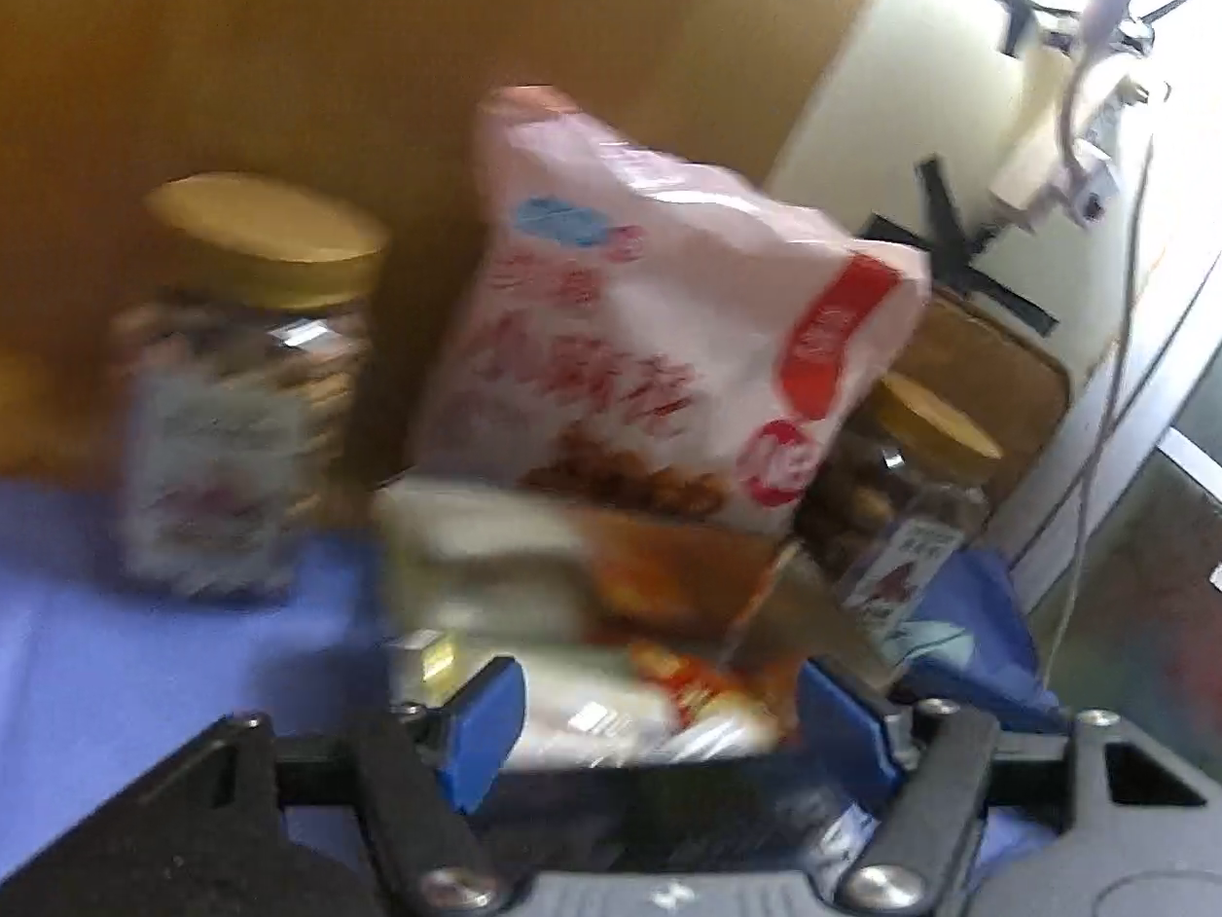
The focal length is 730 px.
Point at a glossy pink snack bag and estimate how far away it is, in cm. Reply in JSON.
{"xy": [666, 341], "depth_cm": 30.1}
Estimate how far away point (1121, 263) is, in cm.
50.8
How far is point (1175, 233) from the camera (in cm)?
51.4
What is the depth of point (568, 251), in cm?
27.6
